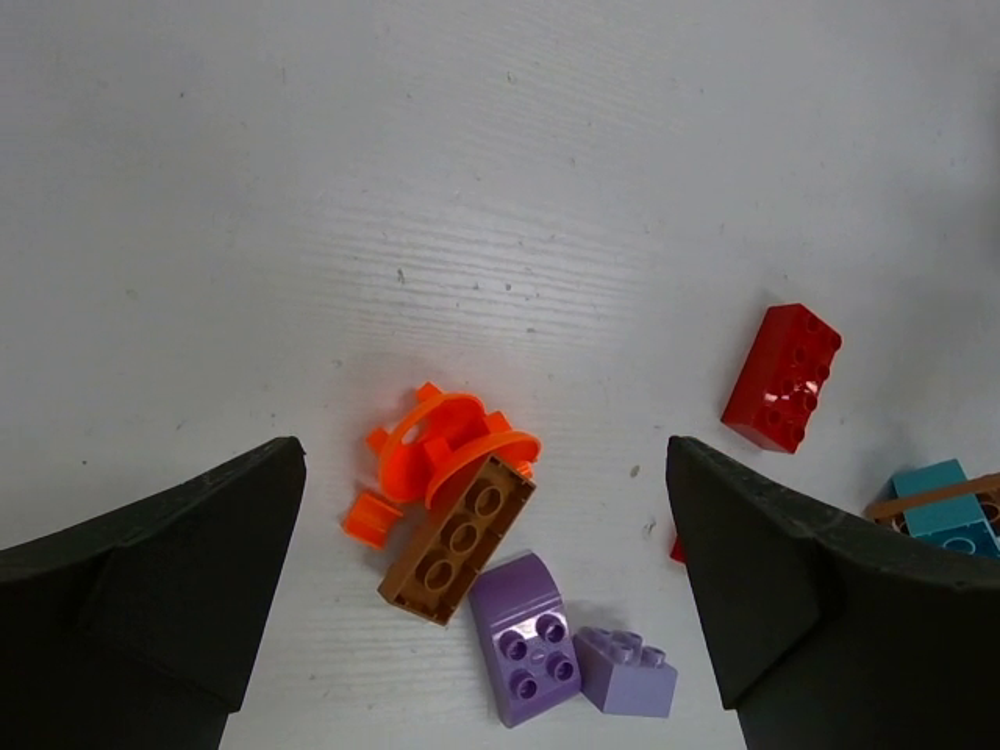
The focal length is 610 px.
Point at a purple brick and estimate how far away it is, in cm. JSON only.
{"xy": [516, 600], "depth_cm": 23.3}
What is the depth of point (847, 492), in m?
0.319
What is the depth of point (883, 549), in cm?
7.8
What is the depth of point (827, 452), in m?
0.313
